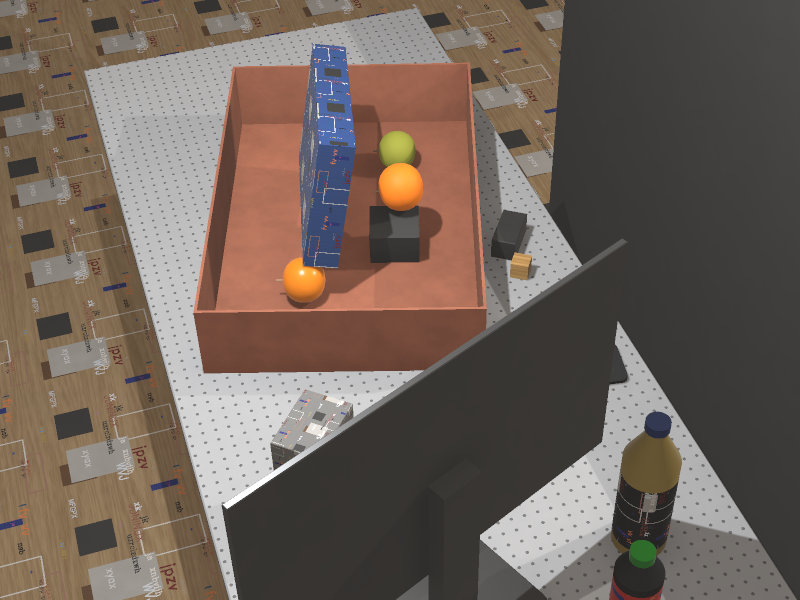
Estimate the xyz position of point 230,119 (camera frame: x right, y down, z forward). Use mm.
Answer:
(-277, -295, 2186)

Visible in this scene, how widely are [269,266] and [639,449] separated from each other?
73.5 cm

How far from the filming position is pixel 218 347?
1.867 metres

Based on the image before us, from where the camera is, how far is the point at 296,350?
1.871m

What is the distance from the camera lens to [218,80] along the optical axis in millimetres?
2439

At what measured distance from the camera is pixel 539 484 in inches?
62.28

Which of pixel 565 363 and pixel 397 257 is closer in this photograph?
pixel 565 363

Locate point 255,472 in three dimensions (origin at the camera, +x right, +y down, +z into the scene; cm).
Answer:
(-19.2, 22.9, 177.0)

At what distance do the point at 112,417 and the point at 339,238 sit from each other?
111.5 centimetres

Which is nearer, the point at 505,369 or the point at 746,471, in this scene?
the point at 505,369

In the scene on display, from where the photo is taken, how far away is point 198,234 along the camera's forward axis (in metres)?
2.125

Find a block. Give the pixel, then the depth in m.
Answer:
(508, 234), 2.056 m

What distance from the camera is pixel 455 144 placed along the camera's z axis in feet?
7.481

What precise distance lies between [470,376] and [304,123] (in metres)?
0.899

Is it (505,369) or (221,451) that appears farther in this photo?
(221,451)

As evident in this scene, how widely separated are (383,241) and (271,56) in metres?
0.633

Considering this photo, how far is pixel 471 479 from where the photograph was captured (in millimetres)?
1398

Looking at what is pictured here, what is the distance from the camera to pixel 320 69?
201.6 centimetres
